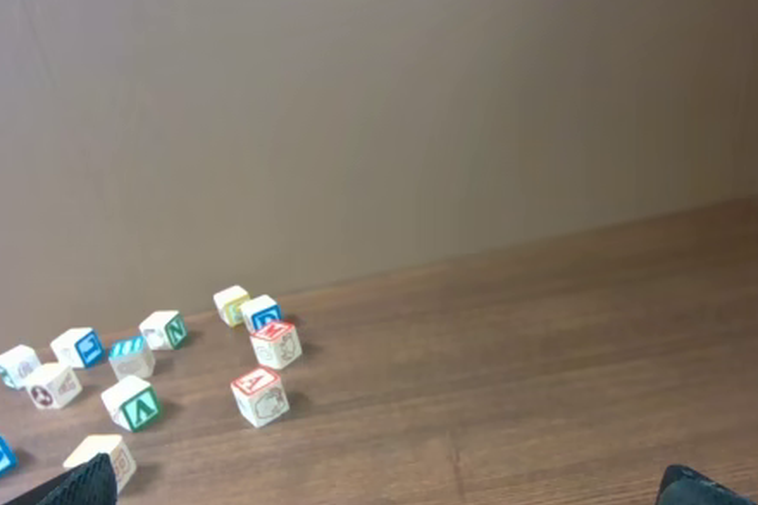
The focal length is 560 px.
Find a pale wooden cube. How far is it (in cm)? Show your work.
Pixel: (52, 383)
Edges: (38, 367), (66, 404)
Apparent span = √((66 - 38)² + (404 - 367)²) = 46 px
Real span ≈ 4.2 cm
Distance from the camera = focal length × real span / apparent span = 560 × 4.2 / 46 = 51.1 cm
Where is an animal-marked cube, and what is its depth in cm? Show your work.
Pixel: (259, 388)
Edges: (248, 373), (272, 419)
Apparent span = √((272 - 248)² + (419 - 373)²) = 52 px
Real span ≈ 4.0 cm
Distance from the camera = focal length × real span / apparent span = 560 × 4.0 / 52 = 43.1 cm
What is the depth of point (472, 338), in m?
0.49
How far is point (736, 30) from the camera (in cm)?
56.4
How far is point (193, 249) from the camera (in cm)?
61.1
